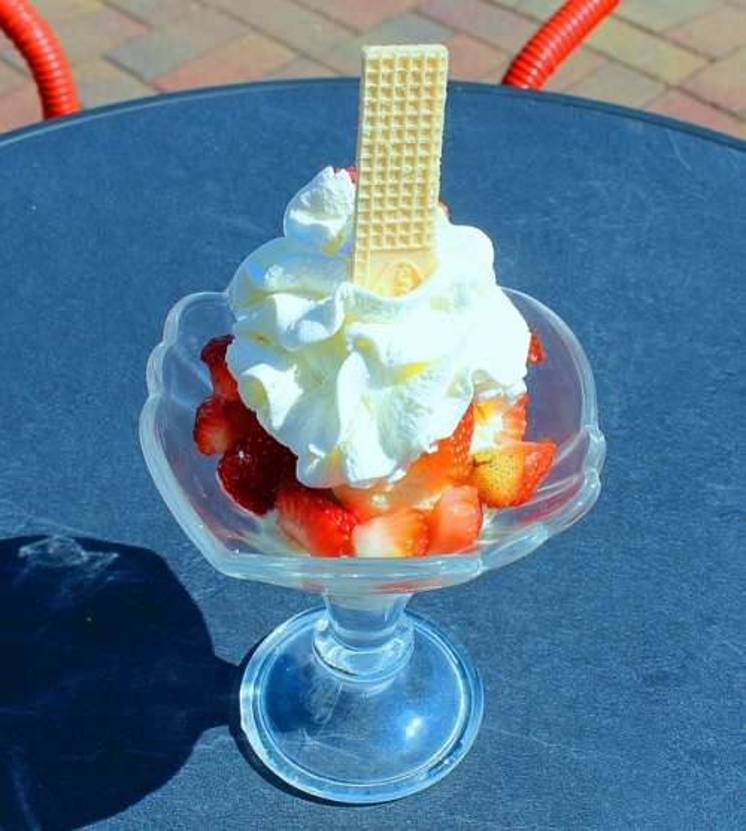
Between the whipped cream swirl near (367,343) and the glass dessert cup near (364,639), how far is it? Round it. 12 cm
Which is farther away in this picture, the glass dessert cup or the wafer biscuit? The glass dessert cup
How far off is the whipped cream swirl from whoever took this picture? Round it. 46 cm
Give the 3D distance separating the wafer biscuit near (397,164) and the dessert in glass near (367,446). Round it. 7 cm
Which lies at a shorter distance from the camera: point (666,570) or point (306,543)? Point (306,543)
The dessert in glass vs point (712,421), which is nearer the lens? The dessert in glass
